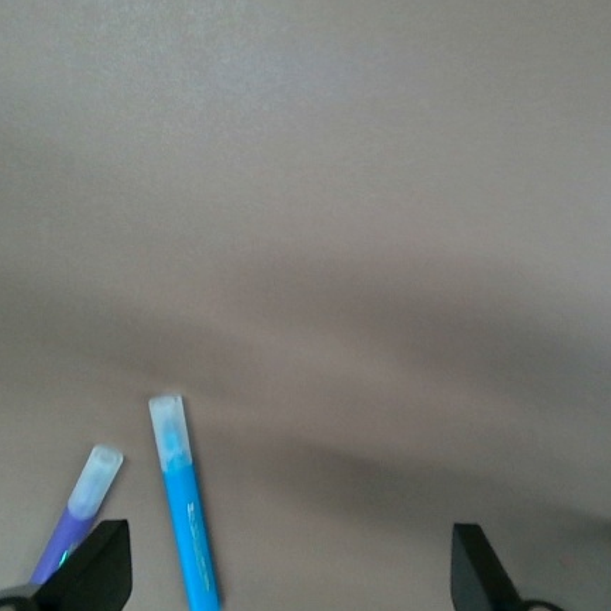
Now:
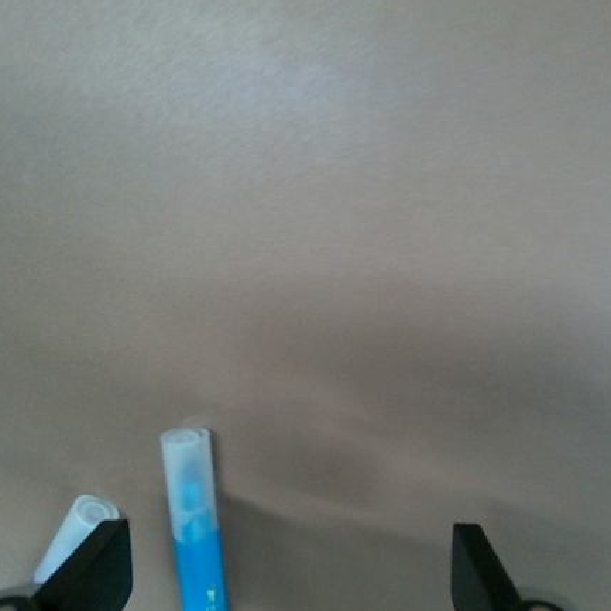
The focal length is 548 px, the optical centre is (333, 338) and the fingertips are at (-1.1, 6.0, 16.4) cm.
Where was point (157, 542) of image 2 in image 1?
[151, 475]
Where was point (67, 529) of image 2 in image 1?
[88, 471]
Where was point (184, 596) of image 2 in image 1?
[171, 511]
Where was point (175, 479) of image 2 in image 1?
[160, 430]
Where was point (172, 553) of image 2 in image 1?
[162, 481]
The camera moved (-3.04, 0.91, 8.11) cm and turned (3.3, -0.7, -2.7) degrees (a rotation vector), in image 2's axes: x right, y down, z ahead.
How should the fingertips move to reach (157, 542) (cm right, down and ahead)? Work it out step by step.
Match in image 1: (151, 475)
Lens distortion: small
Without the rotation = (151, 475) rotated by (-3.3, 0.7, 2.7) degrees = (149, 500)
Disparity in y = 500 − 542 = -42 px
Pixels from centre = 500 − 338 = 162 px
Depth = (focal length × move down − pixels from centre × move ahead) ÷ disparity = (548 × 0.91 − 162 × 8.11) ÷ (-42) = (498.68 − 1313.82) ÷ (-42) = -815.14 ÷ (-42) = 19.4 cm
Right of the camera ≈ -6.3 cm
Down from the camera ≈ 7.3 cm
From the fingertips = (right, down, depth) − fingertips = (-6.3, 7.3, 19.4) − (-1.1, 6.0, 16.4) = (-5.2, 1.3, 3.0) cm
Between the fingers? no
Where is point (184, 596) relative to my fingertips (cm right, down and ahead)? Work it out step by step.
Match in image 1: (171, 511)
Lens distortion: small
Without the rotation = (171, 511) rotated by (-3.3, 0.7, 2.7) degrees = (166, 538)
Disparity in y = 538 − 596 = -58 px
Pixels from centre = 538 − 338 = 200 px
Depth = (focal length × move down − pixels from centre × move ahead) ÷ disparity = (548 × 0.91 − 200 × 8.11) ÷ (-58) = (498.68 − 1622) ÷ (-58) = -1123.32 ÷ (-58) = 19.4 cm
Right of the camera = (x − centre x) × depth ÷ focal length = (184 − 333) × 19.4 ÷ 548 = -5.3 cm
Down from the camera = (y − centre y) × depth ÷ focal length = (596 − 338) × 19.4 ÷ 548 = 9.1 cm
From the fingertips = (right, down, depth) − fingertips = (-5.3, 9.1, 19.4) − (-1.1, 6.0, 16.4) = (-4.2, 3.1, 3.0) cm
Between the fingers? no
